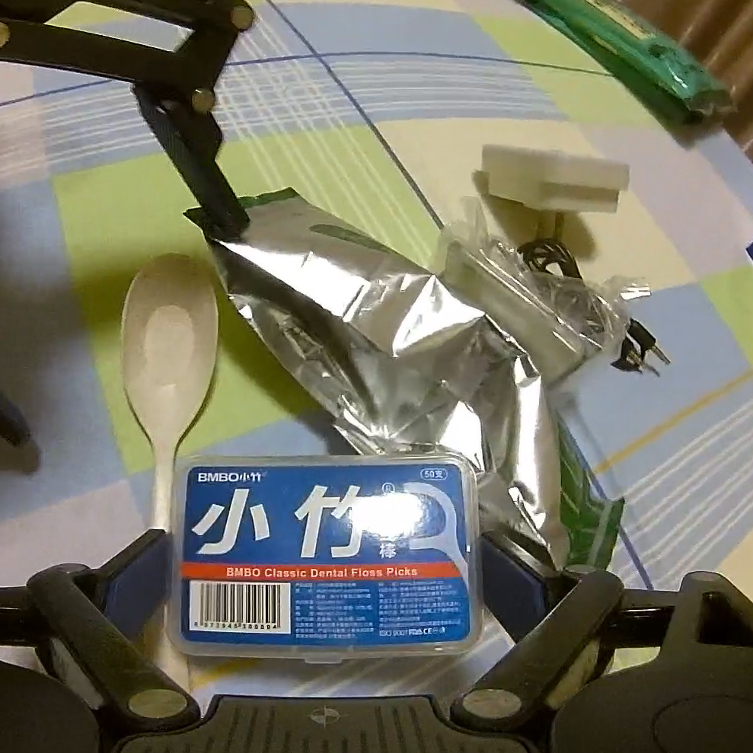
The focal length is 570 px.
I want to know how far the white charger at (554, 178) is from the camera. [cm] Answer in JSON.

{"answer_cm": 23}

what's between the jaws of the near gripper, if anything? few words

a blue-labelled BMBO floss pick box

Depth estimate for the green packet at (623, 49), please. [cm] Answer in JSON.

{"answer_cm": 37}

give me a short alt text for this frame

Gripper view of household items on a checked cloth

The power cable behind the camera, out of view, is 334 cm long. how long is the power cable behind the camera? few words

334 cm

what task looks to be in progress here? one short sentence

Grippers seem to be picking up or moving items on a cloth-covered table.

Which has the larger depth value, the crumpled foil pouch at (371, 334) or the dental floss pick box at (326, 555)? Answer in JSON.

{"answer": "crumpled foil pouch"}

